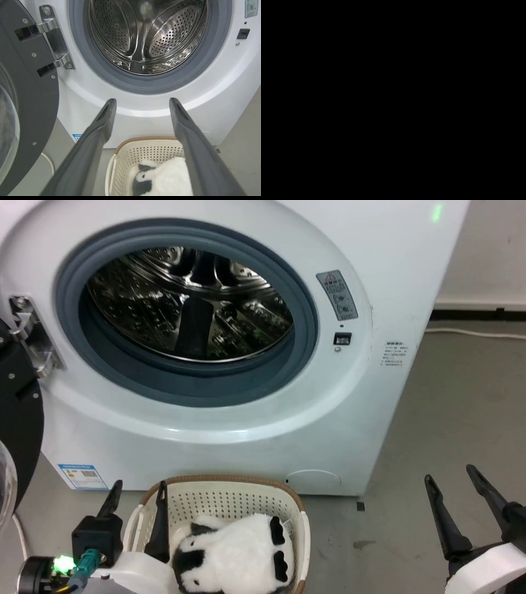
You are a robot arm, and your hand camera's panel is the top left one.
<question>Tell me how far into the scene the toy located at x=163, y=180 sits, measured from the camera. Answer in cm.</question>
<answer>Approximately 39.5 centimeters.</answer>
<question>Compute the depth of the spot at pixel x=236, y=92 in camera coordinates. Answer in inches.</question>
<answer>Somewhere near 13.4 inches.</answer>
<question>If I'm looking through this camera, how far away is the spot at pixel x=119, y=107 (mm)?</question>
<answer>It's roughly 440 millimeters from the lens.</answer>
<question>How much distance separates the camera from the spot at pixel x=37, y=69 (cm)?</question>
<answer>About 27.6 centimeters.</answer>
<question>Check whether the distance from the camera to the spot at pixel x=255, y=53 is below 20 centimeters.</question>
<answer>no</answer>
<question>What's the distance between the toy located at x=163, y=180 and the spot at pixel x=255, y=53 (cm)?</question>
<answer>roughly 41.7 centimeters</answer>
